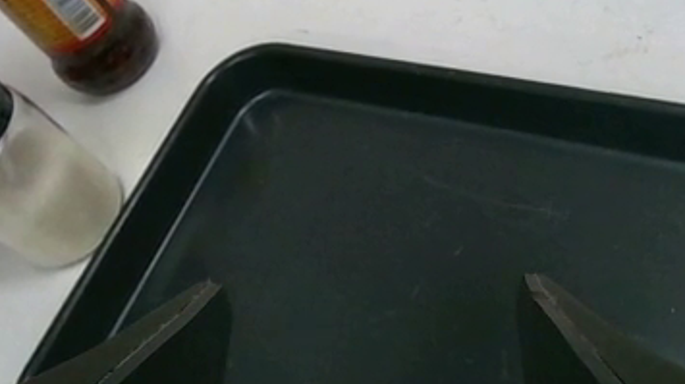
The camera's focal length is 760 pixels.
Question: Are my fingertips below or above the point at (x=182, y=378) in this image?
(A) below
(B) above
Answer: B

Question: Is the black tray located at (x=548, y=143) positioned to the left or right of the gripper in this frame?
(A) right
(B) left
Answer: A

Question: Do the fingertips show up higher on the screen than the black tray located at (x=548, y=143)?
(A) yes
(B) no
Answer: B

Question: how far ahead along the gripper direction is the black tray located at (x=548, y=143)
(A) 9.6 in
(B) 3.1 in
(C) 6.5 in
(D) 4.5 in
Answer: C

